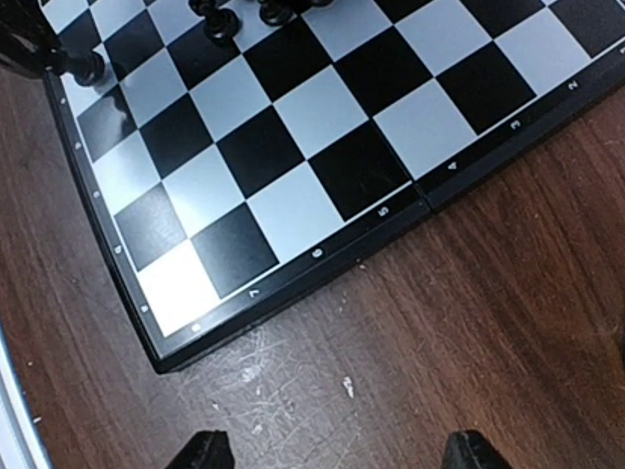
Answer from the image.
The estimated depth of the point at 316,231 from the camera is 21.0 cm.
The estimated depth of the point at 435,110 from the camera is 20.2 cm.
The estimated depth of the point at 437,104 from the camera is 20.3 cm.
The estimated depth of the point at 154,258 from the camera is 22.8 cm.
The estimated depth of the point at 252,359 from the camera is 22.8 cm.
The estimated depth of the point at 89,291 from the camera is 25.5 cm.
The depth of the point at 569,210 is 19.9 cm.
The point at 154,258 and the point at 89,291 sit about 5.7 cm from each other.
